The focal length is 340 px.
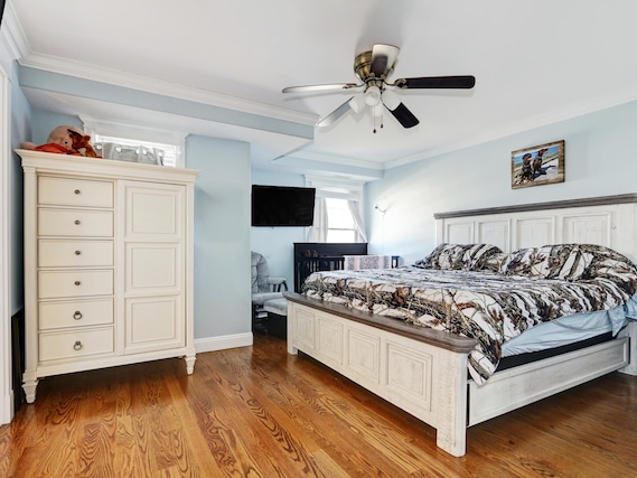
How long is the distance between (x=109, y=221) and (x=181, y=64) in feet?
4.38

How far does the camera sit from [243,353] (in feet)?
11.2

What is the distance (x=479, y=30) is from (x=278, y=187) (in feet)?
11.4

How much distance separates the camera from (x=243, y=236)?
12.2 feet

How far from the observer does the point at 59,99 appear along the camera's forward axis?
2.65 m

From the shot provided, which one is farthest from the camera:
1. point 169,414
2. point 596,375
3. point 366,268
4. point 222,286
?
point 366,268

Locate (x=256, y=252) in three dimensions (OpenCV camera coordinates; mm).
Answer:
(-931, 202, 5032)

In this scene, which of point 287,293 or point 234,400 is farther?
point 287,293

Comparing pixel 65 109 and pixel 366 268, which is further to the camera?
pixel 366 268

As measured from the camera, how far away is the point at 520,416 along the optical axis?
87.2 inches

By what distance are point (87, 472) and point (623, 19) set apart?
3.94m

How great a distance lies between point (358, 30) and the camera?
7.12 ft

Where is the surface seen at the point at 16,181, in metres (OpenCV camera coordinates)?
(-2.17, -0.41, 2.37)

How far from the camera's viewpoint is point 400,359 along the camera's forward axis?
2.13 meters

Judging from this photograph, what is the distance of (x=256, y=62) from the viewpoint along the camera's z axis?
256 centimetres

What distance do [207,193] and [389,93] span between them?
210cm

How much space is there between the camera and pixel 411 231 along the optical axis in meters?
5.36

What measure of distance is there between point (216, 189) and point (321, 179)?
254cm

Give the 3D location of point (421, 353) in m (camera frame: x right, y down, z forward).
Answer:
(0.60, 0.67, 1.98)

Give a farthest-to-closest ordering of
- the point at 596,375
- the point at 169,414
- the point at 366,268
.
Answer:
the point at 366,268 → the point at 596,375 → the point at 169,414

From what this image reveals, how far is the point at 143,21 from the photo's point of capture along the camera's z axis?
6.89 feet

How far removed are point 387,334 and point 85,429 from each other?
6.34ft
